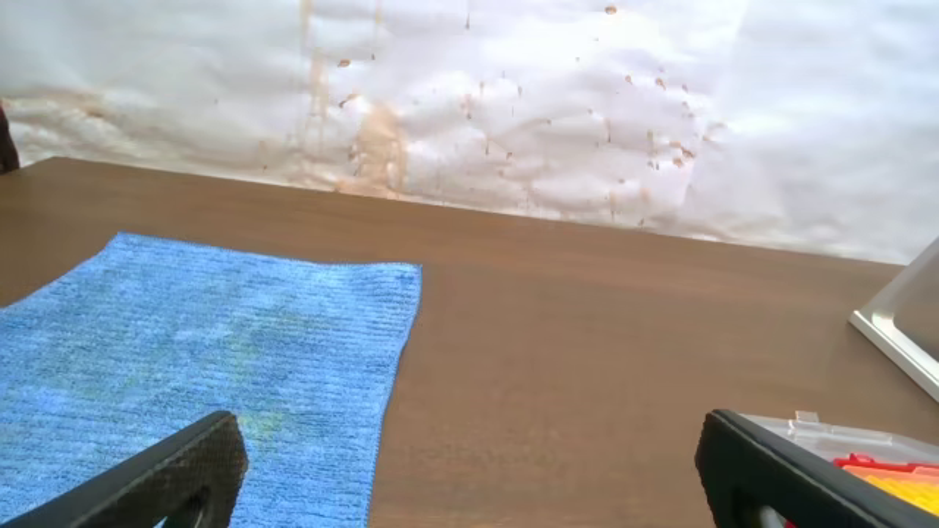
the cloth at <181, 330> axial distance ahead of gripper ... 21.5 cm
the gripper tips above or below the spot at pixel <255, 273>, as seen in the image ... below
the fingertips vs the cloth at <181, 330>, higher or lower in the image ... lower
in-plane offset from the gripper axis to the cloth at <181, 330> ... left 22.7 cm, down 13.1 cm
